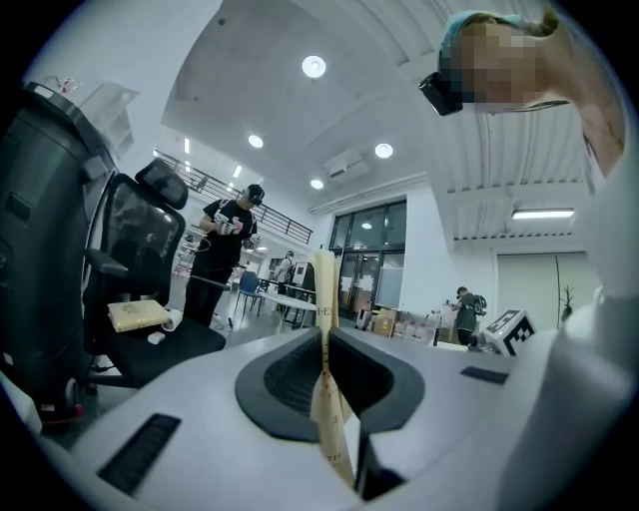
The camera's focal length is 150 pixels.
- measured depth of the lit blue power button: not in frame
- flat beige paper strip position in the image: <324, 289>
